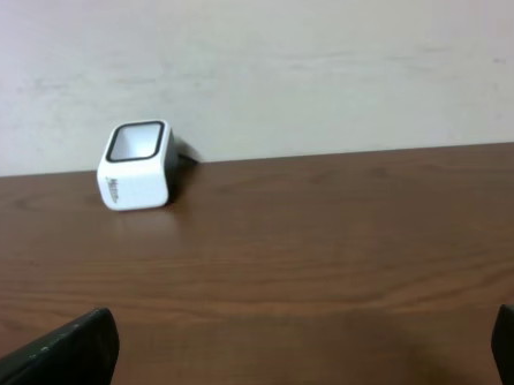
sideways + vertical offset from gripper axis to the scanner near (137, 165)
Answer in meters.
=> 0.213 to the left / 0.082 down
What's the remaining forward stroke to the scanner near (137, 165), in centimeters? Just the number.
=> 38.7
